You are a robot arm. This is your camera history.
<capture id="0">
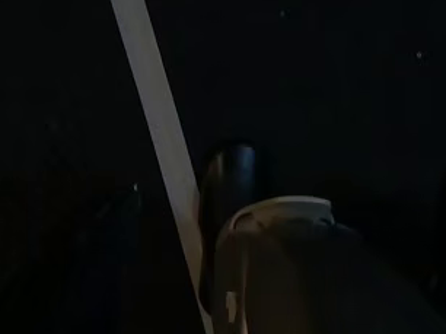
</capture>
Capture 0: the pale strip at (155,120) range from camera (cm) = 61
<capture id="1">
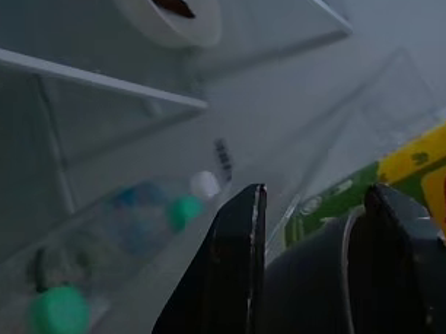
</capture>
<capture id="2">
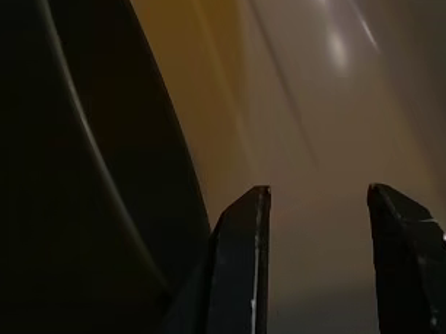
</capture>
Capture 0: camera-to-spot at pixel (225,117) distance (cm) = 61
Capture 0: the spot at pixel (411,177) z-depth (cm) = 62
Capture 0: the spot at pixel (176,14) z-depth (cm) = 59
